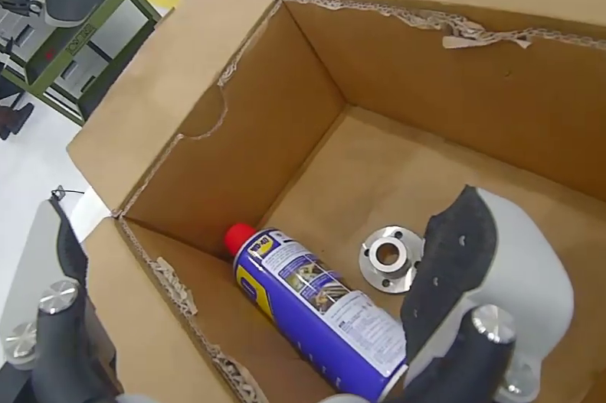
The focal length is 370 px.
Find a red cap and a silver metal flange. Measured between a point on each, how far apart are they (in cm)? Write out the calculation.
Red cap: pixel (240, 237), depth ~ 34.6 cm
Silver metal flange: pixel (386, 257), depth ~ 31.0 cm
Gap across the image ~ 12.8 cm
Depth gap = 34.6 - 31.0 = 3.6 cm
Distance = sqrt(gap across the image**2 + depth gap**2) = sqrt(12.8**2 + 3.6**2) = 13.3 cm
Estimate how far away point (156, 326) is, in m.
0.217
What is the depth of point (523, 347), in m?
0.072
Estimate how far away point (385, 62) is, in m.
0.278
